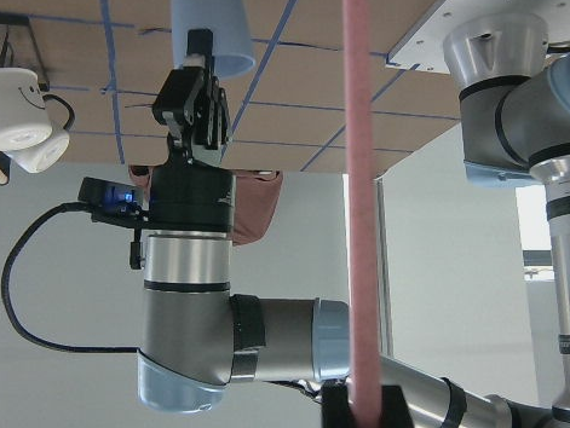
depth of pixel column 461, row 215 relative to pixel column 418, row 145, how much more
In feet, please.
5.2
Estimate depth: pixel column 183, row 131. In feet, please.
1.6
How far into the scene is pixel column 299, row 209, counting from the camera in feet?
9.2
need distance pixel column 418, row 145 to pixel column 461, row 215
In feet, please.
5.6
